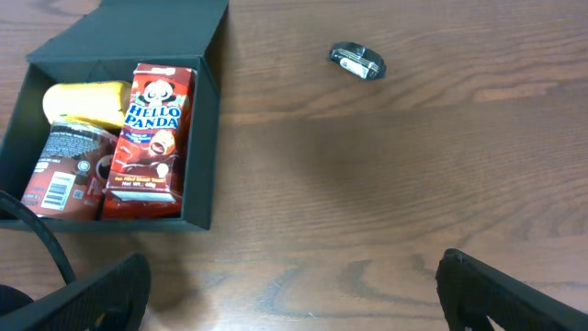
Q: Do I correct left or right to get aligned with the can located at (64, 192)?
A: Left
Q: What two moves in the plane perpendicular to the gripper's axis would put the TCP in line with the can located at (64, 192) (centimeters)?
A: Left by 22.7 centimetres, then down by 7.7 centimetres
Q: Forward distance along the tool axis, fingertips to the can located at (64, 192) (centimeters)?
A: Around 18.2 centimetres
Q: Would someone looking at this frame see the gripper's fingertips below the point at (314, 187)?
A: Yes
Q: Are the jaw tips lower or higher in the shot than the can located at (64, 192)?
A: Lower
